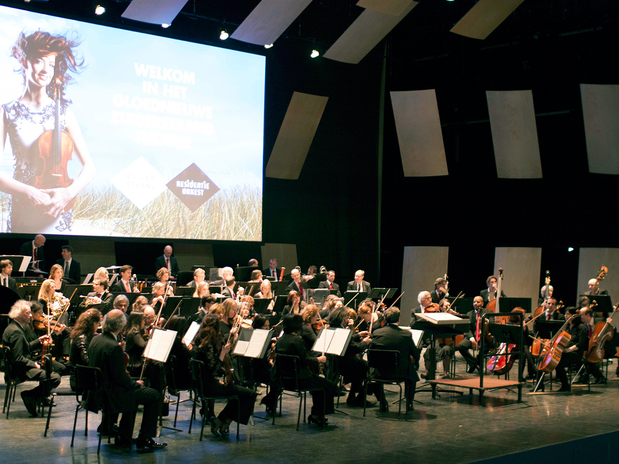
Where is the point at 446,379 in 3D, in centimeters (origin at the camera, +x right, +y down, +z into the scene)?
(162, 174, 813)

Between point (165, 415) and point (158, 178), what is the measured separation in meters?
5.95

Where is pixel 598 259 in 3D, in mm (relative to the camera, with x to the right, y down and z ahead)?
(5350, 503, 12671)

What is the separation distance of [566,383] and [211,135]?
7.29m

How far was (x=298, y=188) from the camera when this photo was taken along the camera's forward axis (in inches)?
566

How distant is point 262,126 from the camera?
13053 millimetres

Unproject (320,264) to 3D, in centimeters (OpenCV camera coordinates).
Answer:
(23, 70, 1470)

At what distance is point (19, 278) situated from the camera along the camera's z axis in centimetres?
894

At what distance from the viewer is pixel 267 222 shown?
549 inches

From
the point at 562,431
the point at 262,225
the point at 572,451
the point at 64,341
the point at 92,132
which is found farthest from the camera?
the point at 262,225

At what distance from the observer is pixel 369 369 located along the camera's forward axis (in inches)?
270

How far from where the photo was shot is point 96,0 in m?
11.4

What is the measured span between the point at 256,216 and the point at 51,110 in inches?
161

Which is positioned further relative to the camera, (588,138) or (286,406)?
(588,138)

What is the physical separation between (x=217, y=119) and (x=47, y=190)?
10.7ft

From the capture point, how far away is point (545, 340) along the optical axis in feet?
26.8

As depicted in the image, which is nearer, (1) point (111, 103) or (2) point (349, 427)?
(2) point (349, 427)

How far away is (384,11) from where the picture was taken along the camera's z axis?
9.96m

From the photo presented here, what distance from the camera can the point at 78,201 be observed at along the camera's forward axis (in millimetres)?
10876

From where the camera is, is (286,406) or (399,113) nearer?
(286,406)

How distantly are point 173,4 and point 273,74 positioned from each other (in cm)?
375

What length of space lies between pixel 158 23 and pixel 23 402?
20.8 ft

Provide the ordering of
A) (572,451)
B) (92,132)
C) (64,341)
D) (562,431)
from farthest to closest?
(92,132), (64,341), (562,431), (572,451)
